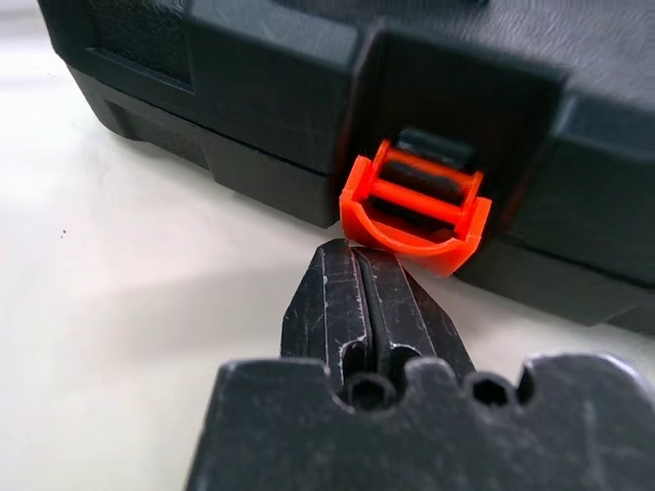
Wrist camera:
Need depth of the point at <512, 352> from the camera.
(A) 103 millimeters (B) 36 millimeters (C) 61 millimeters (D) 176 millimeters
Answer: (A) 103 millimeters
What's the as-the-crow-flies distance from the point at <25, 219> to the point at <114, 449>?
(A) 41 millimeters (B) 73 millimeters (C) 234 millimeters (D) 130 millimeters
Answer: (B) 73 millimeters
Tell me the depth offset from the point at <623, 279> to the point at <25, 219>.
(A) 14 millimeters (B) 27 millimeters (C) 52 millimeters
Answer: (B) 27 millimeters
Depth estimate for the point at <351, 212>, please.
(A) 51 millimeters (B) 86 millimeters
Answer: (B) 86 millimeters
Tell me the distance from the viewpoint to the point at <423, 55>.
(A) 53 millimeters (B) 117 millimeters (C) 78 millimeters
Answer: (C) 78 millimeters
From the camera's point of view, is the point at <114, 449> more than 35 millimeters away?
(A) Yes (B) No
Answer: (A) Yes
